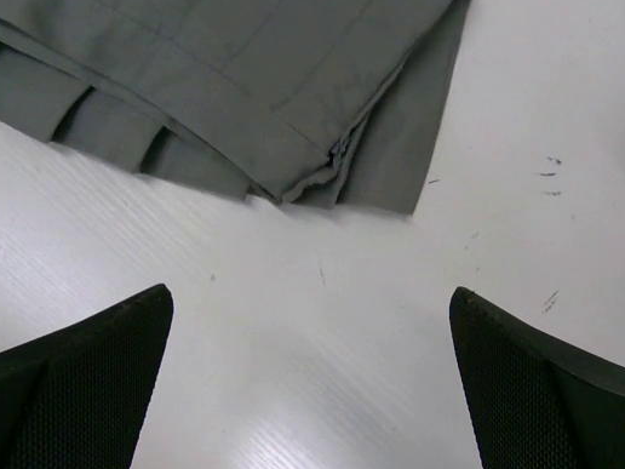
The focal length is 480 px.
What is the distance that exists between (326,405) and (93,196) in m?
0.206

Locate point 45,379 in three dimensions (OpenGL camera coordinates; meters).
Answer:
(-0.047, -0.026, -0.085)

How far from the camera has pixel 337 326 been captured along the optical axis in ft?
1.047

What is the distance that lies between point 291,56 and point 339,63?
3.1 cm

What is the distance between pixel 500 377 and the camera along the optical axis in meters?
0.102

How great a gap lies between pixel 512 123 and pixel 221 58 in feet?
0.651

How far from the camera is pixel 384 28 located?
0.294 m

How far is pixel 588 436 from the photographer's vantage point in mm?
68

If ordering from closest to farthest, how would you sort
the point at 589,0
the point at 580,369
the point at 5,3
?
the point at 580,369 < the point at 5,3 < the point at 589,0

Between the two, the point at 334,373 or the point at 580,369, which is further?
the point at 334,373

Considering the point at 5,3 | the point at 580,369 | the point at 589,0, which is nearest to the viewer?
the point at 580,369

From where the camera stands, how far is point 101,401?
0.342 feet

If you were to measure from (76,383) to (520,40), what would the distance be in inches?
13.22

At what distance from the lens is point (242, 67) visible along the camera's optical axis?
297mm

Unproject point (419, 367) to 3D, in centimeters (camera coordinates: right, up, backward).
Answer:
(7.3, -9.1, -32.2)

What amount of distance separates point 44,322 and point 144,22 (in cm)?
20.2

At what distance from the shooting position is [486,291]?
0.322 meters

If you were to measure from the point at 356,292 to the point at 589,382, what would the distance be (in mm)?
247

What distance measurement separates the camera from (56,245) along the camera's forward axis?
0.312 meters

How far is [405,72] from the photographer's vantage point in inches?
12.01

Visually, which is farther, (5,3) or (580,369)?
(5,3)

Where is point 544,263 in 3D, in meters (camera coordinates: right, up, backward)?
(0.161, -0.020, -0.323)
